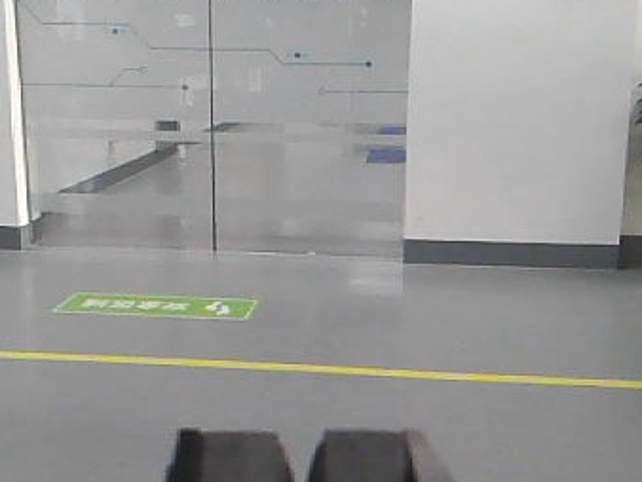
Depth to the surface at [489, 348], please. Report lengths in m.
About 3.024 metres
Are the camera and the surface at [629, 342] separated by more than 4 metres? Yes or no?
No
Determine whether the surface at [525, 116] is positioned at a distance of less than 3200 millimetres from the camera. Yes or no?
No
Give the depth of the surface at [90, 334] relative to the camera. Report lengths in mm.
About 3160 millimetres
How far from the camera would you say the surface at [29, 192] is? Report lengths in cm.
About 447.8 centimetres
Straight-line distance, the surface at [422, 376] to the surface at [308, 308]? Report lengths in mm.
About 770 millimetres
